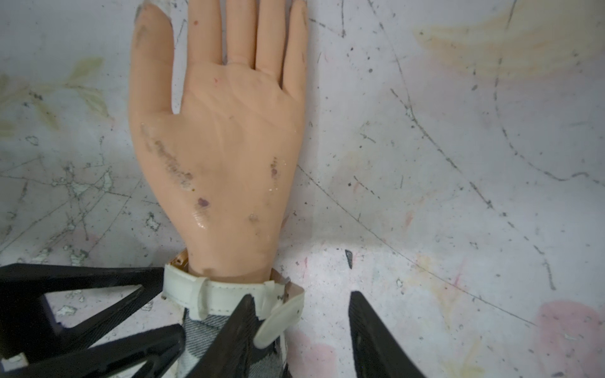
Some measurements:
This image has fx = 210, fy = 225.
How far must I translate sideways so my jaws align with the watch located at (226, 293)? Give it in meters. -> Left: 0.036 m
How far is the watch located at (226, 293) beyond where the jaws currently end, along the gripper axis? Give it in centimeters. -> 0.7 cm
